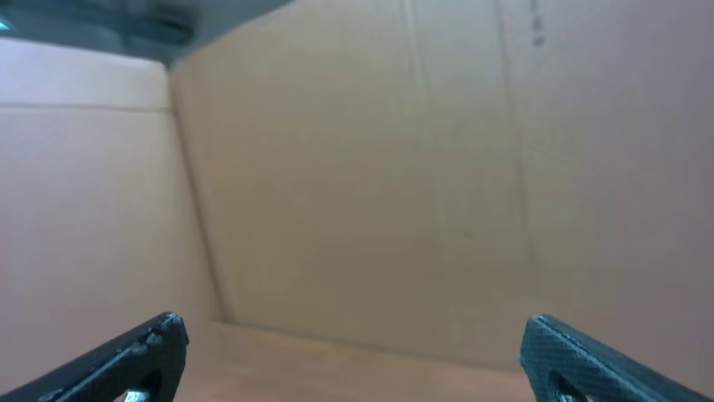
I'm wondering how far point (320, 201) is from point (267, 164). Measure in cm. About 17.6cm, straight-line.
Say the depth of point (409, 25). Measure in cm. It's 62.3cm away.
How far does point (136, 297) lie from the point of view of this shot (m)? Depth: 0.951m.
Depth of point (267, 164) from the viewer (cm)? It's about 87.0cm away.
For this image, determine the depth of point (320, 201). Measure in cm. Point (320, 201) sits about 79.9cm away.
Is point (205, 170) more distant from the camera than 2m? no
